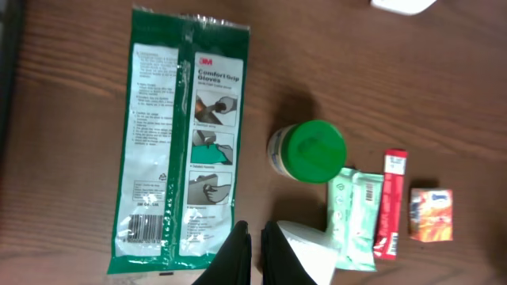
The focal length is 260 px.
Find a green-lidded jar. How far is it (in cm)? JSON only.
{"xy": [306, 149], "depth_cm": 26.4}
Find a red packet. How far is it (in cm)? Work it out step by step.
Position in the image: (386, 240)
Edge pixels: (384, 258), (396, 149)
Apparent size = √((396 − 384)² + (258 − 149)²) = 110 px
Physical size ≈ 15.7 cm
Distance = focal length × physical size ÷ apparent size = 260 × 15.7 ÷ 110 = 37.1 cm
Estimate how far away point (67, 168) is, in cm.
29.0
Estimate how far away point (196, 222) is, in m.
0.301
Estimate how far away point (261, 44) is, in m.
0.344
